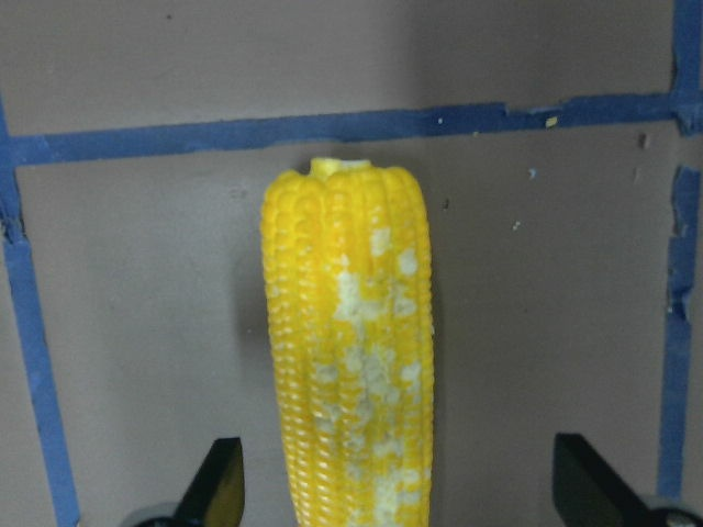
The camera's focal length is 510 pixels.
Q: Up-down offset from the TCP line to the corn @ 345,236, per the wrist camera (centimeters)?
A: Looks like 6.7cm up.
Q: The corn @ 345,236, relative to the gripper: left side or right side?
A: I'm going with left.
